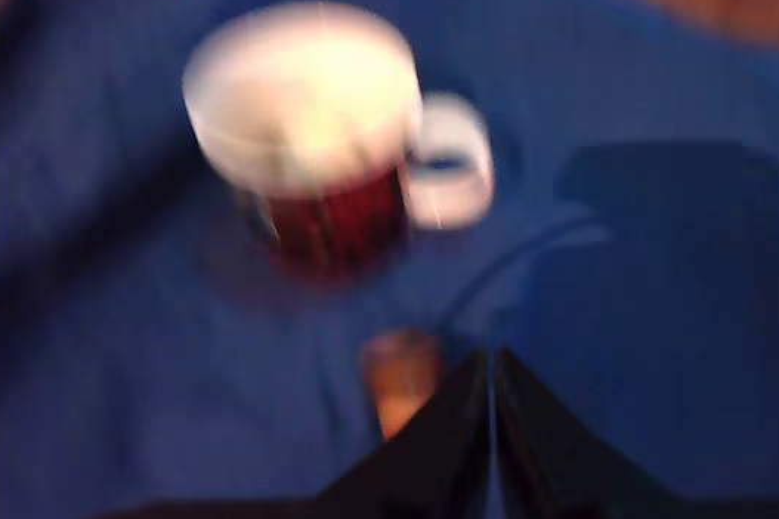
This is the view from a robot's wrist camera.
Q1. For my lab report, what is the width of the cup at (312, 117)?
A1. Approx. 7.7 centimetres.

